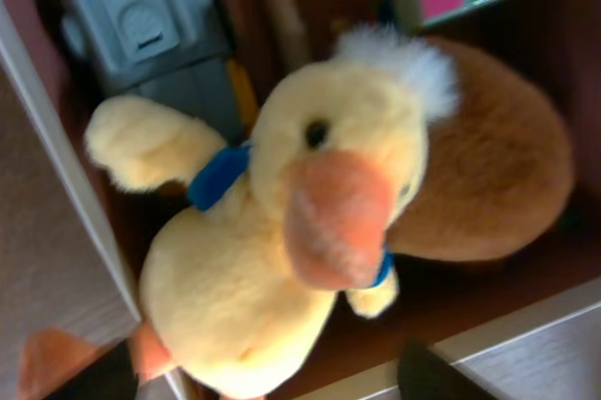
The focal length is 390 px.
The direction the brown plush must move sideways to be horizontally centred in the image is left.
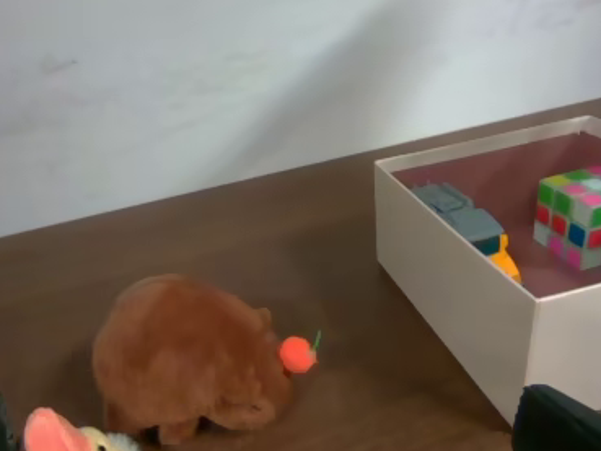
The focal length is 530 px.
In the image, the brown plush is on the left.
